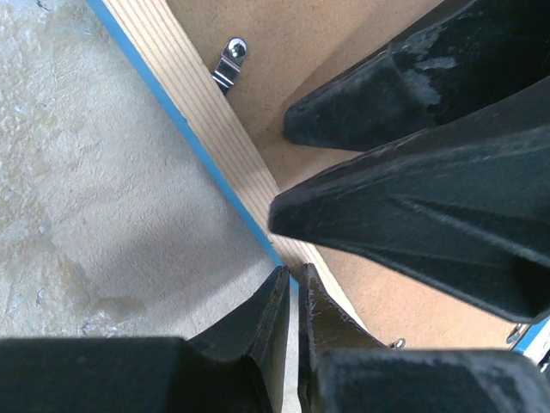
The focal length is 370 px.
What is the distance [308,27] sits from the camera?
0.439ft

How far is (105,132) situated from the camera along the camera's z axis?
4.87 inches

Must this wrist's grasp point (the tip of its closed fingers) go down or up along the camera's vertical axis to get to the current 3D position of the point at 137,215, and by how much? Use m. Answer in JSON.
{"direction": "up", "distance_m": 0.023}

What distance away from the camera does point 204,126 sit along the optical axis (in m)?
0.12

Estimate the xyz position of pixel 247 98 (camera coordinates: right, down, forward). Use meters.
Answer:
(-0.009, -0.038, 0.132)

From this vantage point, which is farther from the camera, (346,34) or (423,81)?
(346,34)

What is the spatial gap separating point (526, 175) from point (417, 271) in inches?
1.51

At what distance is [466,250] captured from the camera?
98mm

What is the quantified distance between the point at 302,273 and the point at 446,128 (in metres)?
0.07

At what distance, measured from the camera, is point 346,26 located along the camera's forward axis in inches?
5.52

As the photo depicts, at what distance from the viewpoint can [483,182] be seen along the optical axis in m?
0.08

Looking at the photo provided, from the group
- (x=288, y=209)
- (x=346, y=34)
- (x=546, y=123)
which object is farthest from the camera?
(x=346, y=34)

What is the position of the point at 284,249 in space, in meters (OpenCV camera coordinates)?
(0.004, 0.017, 0.144)

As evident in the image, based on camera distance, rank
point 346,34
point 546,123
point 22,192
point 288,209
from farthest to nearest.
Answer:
point 346,34, point 22,192, point 288,209, point 546,123

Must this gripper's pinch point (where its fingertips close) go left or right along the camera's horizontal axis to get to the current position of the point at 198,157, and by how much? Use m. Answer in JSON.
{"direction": "left", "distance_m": 0.035}

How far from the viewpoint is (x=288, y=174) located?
148 mm

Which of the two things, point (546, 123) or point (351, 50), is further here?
point (351, 50)

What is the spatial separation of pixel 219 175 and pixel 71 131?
0.05m

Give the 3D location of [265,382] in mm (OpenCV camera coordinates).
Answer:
(-2, 33, 69)

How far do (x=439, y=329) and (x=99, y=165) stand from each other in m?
0.21

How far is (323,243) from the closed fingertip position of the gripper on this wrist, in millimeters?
47

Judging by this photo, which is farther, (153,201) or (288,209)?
(153,201)

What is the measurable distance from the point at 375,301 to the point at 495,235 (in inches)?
4.49

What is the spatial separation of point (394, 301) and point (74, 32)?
18.2 centimetres

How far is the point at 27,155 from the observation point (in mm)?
117

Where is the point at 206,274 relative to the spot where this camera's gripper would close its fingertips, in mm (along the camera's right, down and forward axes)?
(-36, 1, 4)

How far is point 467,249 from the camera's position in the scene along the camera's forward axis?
98mm
